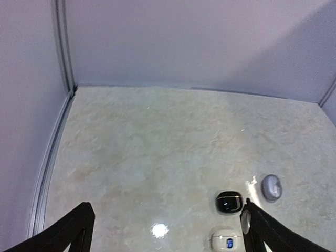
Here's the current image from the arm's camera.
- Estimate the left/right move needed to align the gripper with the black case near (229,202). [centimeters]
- right by 12.0 cm
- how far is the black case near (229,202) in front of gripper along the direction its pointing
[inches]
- 6.0 in
